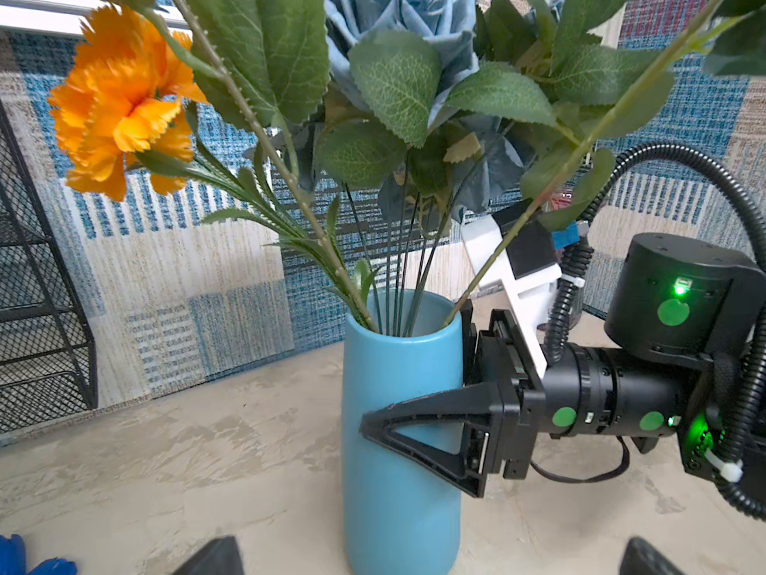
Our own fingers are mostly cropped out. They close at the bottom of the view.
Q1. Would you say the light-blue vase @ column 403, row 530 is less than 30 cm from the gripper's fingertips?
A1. Yes.

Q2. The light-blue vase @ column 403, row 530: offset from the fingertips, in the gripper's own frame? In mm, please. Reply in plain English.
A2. The hand-frame displacement from the fingertips to the light-blue vase @ column 403, row 530 is 13 mm to the left, 143 mm down and 122 mm forward.

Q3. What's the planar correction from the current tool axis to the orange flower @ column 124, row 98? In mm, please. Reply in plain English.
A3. The sideways and vertical offset from the gripper's axis to the orange flower @ column 124, row 98 is 120 mm to the left and 96 mm up.

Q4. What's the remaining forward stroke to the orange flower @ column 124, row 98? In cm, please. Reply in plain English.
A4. Moving straight along its axis, the tool tip reaches the level of the orange flower @ column 124, row 98 after 12.2 cm.

